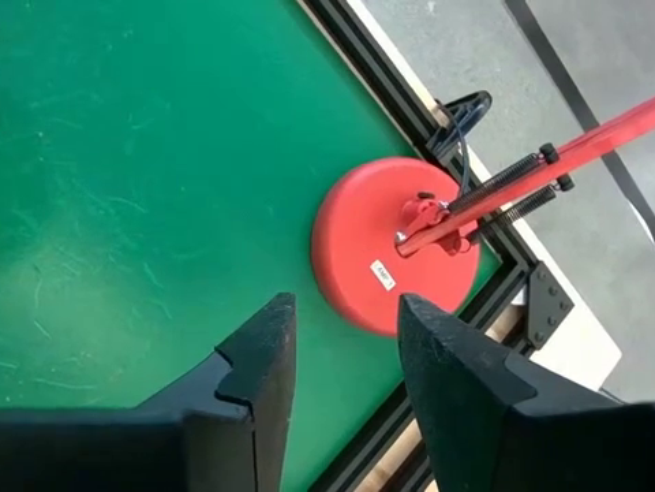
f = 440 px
Prompt: If I drew a straight line from pixel (x=560, y=243) to pixel (x=496, y=298), how long would it be, in m?
Response: 1.26 metres

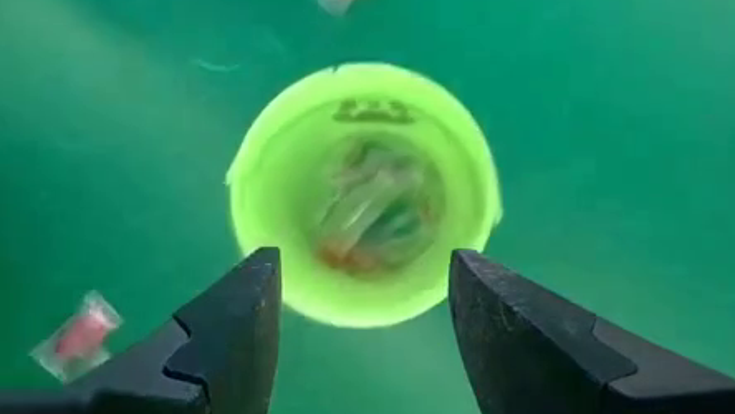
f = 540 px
Prompt: If I drew a straight line from pixel (x=624, y=86) to pixel (x=467, y=171), how long would it be, in m?
Response: 0.17 metres

